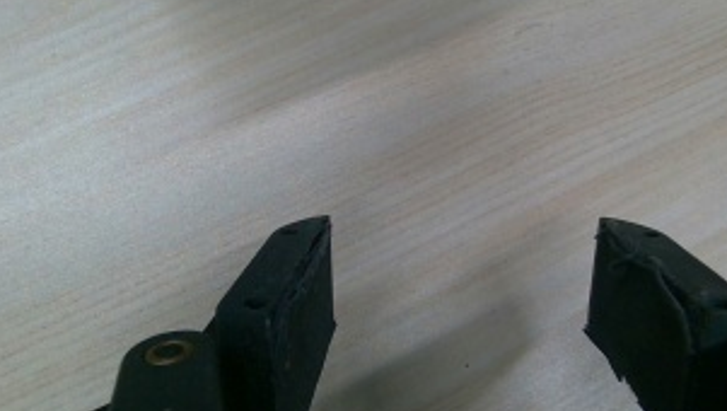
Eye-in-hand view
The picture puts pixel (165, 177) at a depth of 12.4 centimeters.
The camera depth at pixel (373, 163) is 12.8 centimeters.
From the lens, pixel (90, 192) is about 12.3 centimeters away.
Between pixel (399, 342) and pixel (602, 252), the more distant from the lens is pixel (399, 342).
